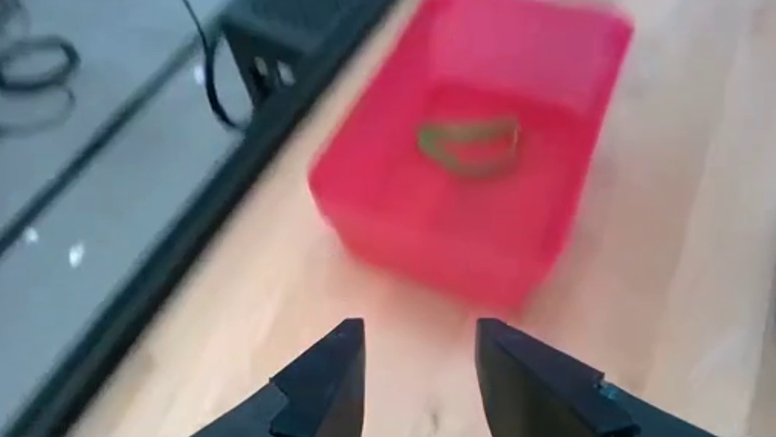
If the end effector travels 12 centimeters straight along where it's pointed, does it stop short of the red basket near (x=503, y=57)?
Yes.
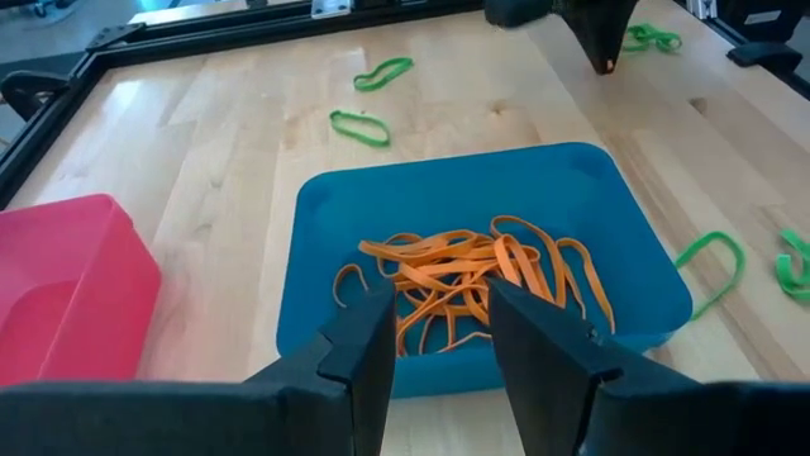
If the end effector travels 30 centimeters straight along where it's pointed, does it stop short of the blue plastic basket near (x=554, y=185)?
No.
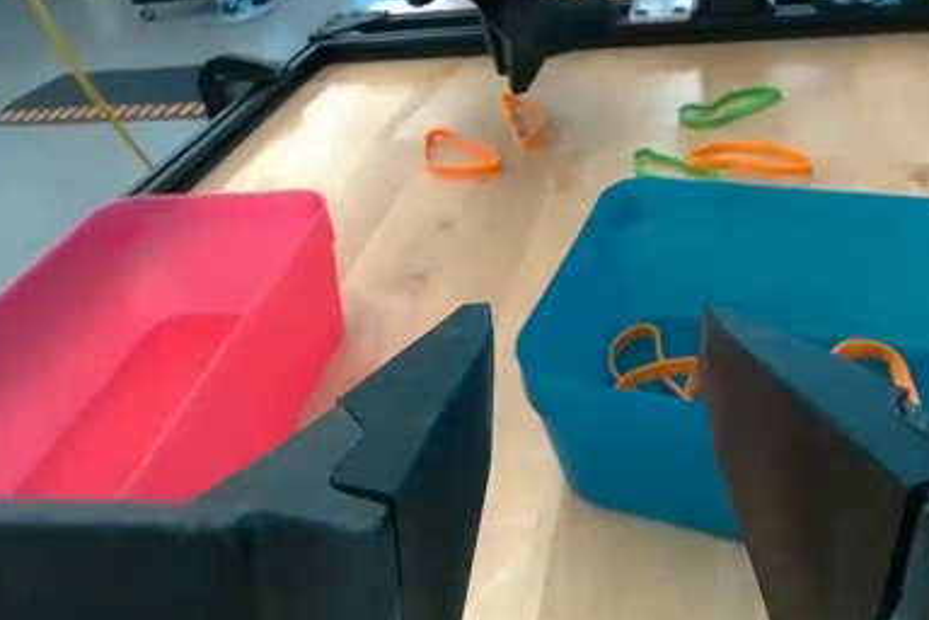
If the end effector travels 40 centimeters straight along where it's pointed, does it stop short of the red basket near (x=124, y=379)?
No.
